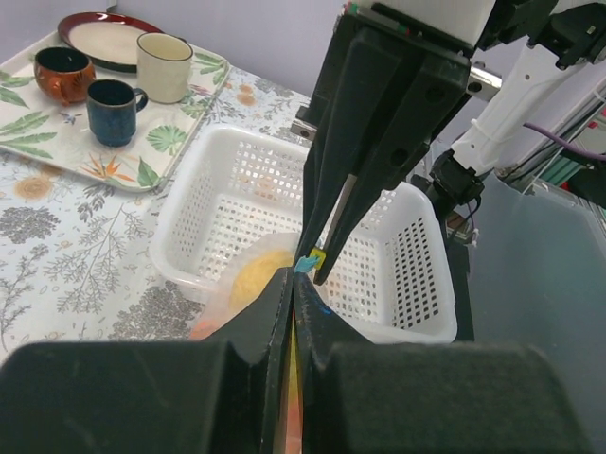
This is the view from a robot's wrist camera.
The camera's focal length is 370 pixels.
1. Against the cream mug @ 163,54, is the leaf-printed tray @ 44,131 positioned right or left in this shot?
Left
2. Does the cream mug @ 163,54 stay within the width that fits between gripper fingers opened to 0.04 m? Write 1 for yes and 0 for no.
0
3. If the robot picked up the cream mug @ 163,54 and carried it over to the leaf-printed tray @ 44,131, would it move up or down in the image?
Down
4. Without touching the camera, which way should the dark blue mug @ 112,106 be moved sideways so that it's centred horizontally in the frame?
Right
